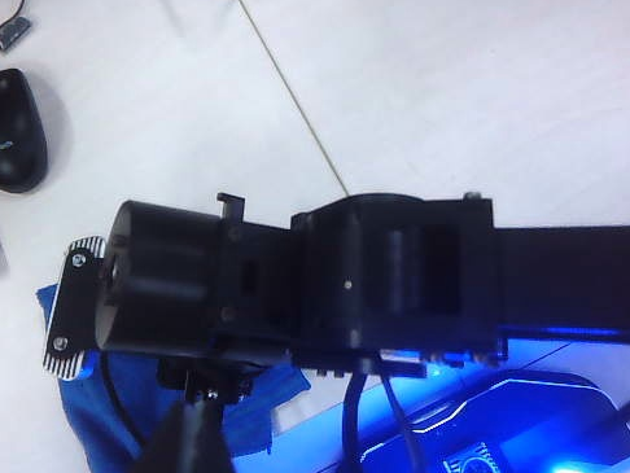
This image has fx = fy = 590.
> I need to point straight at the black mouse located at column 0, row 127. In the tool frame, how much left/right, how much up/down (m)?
0.193 metres left, 0.116 metres down
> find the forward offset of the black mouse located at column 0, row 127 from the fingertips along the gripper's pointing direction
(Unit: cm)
about 36.3 centimetres
